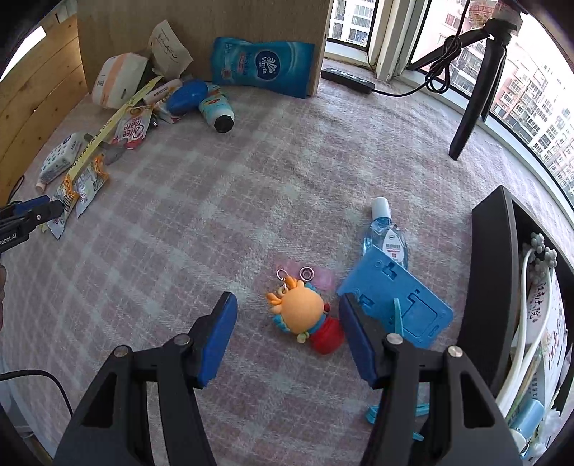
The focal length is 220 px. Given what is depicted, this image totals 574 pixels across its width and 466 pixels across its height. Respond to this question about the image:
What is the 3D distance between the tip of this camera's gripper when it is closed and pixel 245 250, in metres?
0.042

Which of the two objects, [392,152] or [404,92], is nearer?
[392,152]

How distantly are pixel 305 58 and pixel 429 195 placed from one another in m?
0.177

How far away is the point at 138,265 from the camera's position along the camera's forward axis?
0.442ft

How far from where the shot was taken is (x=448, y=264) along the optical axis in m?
0.139

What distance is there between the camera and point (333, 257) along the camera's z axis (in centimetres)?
14.0

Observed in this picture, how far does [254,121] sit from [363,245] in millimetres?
150

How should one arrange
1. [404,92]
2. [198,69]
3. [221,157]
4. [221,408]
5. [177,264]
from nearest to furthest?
1. [221,408]
2. [177,264]
3. [221,157]
4. [198,69]
5. [404,92]

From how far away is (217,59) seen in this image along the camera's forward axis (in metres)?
0.185

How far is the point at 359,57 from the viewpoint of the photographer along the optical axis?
23.6cm

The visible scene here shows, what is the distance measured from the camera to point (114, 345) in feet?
0.363

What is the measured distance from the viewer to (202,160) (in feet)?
0.554

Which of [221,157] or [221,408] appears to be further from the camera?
[221,157]

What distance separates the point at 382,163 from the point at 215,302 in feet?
0.561

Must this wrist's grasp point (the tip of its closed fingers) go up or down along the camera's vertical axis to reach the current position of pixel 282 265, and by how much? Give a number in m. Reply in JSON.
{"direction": "up", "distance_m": 0.020}

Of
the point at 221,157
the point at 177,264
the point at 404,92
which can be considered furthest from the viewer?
the point at 404,92

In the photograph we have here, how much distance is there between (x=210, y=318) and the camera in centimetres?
9.1

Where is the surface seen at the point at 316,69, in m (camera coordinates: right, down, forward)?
(0.029, -0.174, 0.176)

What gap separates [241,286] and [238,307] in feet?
0.043

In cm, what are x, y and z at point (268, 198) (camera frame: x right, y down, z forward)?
(-1.4, -2.9, 15.5)

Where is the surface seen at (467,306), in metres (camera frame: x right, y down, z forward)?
(0.139, 0.052, 0.122)

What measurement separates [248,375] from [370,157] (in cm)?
18.9

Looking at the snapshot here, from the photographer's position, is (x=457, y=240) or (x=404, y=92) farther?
(x=404, y=92)

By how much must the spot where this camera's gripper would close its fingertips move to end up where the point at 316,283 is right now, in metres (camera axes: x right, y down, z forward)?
(0.017, -0.009, 0.005)

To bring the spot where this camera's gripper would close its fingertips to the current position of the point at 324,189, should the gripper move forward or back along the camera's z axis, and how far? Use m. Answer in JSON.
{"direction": "forward", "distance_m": 0.030}

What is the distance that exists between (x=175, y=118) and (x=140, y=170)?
7.2 centimetres

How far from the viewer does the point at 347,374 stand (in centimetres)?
11.3
